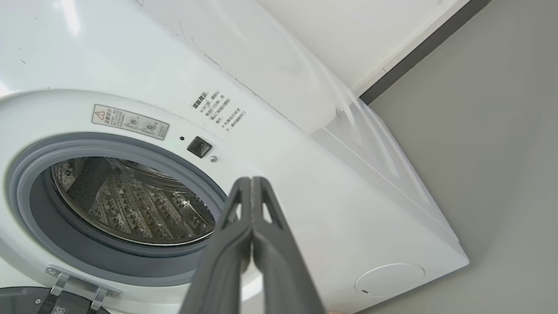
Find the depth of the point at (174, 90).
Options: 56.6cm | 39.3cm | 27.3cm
27.3cm
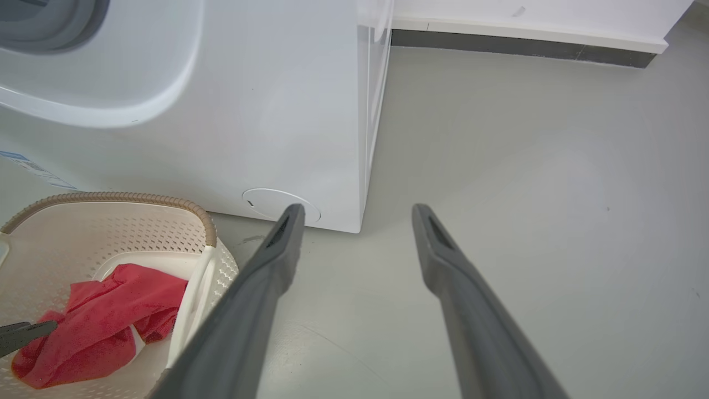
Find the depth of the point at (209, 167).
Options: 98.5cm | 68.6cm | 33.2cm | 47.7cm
33.2cm
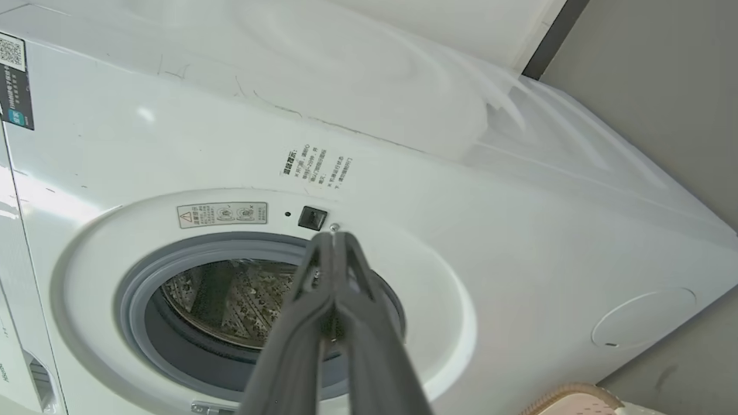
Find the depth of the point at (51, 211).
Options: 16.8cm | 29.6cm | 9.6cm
29.6cm
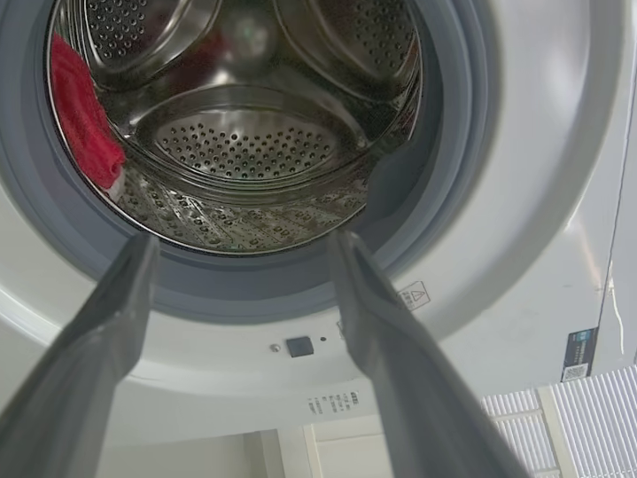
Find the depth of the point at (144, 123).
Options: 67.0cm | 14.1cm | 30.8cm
67.0cm
